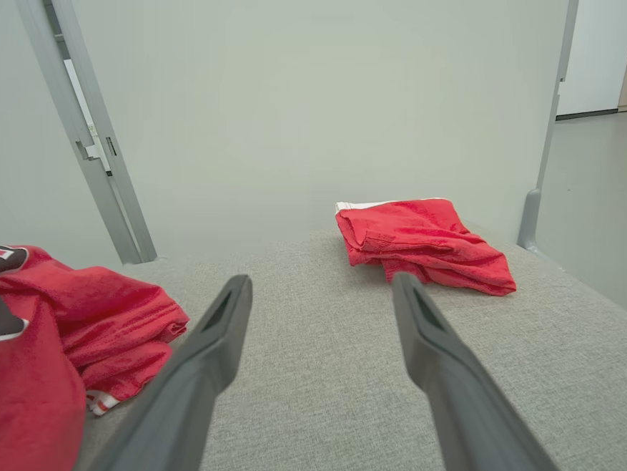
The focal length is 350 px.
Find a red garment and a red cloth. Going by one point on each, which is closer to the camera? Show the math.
Red garment: at (12, 331), depth ≈ 18.1 cm
Red cloth: at (410, 235), depth ≈ 34.3 cm
Comparison: 18.1 < 34.3
Closer: red garment
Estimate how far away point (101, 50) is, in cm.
59.7
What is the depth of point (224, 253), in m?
0.47
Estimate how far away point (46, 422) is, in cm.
18.9
